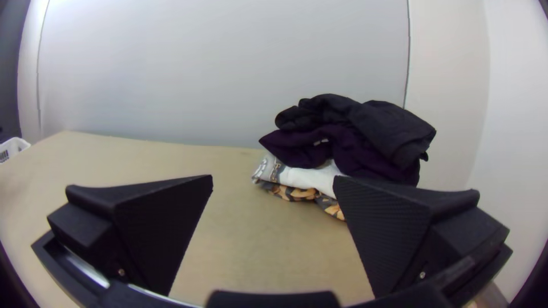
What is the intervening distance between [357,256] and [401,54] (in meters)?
0.720

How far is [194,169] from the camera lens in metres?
0.416

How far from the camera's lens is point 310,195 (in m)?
0.303

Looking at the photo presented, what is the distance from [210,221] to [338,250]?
19.1cm

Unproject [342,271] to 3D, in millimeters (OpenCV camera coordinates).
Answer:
(83, 174, 185)

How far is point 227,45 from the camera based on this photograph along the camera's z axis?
0.540 meters

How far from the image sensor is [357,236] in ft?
0.253

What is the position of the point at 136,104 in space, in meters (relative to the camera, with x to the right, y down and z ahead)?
(-0.472, -0.089, 0.547)

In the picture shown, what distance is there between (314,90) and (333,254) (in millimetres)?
489

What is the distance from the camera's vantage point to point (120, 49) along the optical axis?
1.599 ft

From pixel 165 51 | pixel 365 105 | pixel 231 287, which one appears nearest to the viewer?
pixel 231 287

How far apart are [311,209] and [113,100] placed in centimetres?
72.9

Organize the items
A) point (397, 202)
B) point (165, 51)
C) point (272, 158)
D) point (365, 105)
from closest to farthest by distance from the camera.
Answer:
point (397, 202)
point (365, 105)
point (272, 158)
point (165, 51)

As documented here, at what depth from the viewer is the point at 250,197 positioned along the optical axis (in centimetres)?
33.9

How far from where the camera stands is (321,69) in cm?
58.9

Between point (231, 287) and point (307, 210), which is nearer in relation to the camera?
point (231, 287)

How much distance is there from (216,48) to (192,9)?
0.538 ft

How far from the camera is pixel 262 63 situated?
56.6 centimetres

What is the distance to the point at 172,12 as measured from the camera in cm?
48.6

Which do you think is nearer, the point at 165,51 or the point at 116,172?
the point at 116,172

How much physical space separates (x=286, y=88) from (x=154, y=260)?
57.7cm

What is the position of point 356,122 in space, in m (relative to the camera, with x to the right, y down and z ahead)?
(0.113, -0.011, 0.255)
